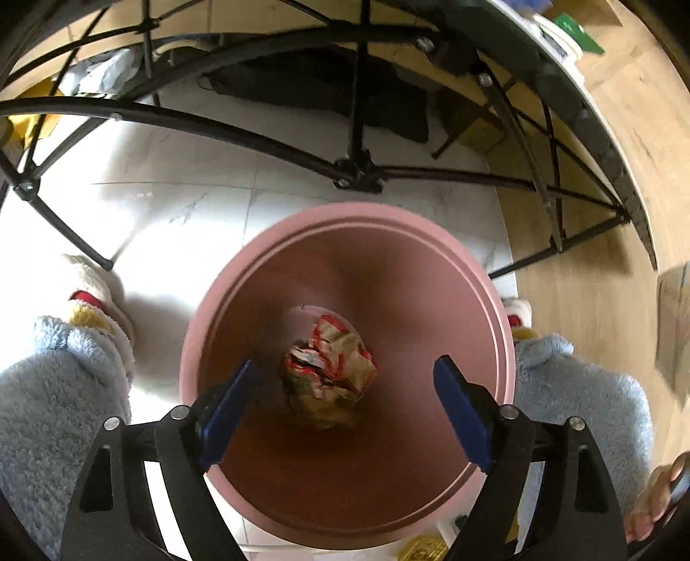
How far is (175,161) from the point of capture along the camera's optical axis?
47.0cm

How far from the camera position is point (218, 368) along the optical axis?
15.5 cm

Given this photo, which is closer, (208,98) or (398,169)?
(398,169)

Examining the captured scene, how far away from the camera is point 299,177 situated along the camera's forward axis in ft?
1.84

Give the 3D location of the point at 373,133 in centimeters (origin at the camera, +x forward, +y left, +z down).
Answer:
(66.8, -8.7, -44.1)

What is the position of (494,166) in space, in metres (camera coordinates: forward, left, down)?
(0.803, -0.566, -0.451)

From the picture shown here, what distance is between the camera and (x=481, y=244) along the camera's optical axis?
2.331 feet

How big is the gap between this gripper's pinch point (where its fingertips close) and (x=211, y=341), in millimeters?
79

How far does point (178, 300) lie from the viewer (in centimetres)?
42.3

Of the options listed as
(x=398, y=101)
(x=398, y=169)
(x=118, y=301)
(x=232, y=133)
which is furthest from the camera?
(x=398, y=101)

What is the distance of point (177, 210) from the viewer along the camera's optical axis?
45.4cm

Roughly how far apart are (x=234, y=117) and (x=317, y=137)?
0.23 metres

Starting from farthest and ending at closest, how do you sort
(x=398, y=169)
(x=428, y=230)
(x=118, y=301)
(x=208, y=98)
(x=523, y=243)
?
(x=523, y=243)
(x=208, y=98)
(x=118, y=301)
(x=398, y=169)
(x=428, y=230)

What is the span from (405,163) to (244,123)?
1.465 ft

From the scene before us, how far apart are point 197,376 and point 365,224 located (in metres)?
0.15

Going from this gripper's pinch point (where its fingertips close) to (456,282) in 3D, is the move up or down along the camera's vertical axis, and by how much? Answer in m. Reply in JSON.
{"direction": "up", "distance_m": 0.039}

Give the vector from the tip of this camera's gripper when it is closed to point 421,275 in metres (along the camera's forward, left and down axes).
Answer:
(0.106, -0.072, -0.046)

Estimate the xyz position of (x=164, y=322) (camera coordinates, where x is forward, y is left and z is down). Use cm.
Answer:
(40.5, 32.7, 6.4)

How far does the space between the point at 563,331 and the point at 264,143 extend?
804 mm

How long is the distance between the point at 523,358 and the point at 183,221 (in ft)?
2.23

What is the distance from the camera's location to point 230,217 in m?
0.49

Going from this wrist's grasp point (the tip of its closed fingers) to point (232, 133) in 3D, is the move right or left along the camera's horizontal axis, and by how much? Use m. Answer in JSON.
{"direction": "left", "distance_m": 0.078}

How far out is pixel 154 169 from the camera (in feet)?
1.47

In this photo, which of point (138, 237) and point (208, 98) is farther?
point (208, 98)

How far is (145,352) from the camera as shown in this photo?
379mm

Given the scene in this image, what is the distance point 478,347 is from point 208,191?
55.2 cm

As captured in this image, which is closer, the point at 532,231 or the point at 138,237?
the point at 138,237
